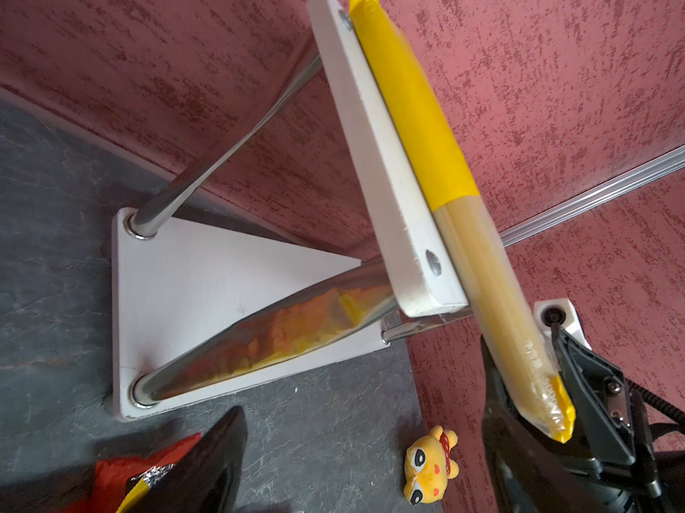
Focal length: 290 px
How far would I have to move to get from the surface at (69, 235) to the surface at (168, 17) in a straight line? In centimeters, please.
24.2 centimeters

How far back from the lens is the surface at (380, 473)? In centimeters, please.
56.4 centimeters

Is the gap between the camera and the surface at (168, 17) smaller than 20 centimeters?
nope

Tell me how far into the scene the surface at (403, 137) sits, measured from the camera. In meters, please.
0.160 meters

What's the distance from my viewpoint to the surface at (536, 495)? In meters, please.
0.063 meters

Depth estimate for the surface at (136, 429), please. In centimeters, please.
31.6 centimeters

